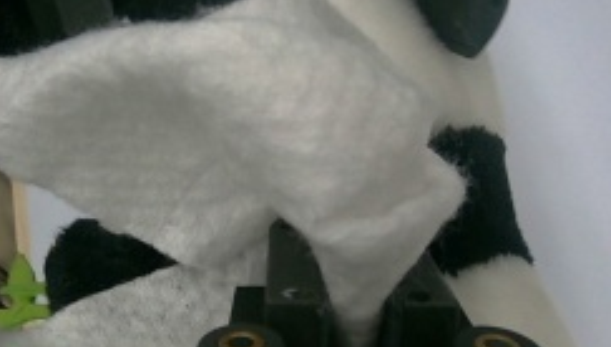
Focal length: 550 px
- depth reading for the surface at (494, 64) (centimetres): 26.5
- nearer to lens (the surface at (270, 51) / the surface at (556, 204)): surface at (270, 51)
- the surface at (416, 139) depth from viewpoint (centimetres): 7.4
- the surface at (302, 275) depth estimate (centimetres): 8.2
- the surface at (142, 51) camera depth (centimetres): 6.9
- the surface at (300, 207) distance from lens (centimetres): 7.4
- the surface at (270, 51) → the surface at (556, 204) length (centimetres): 20.3
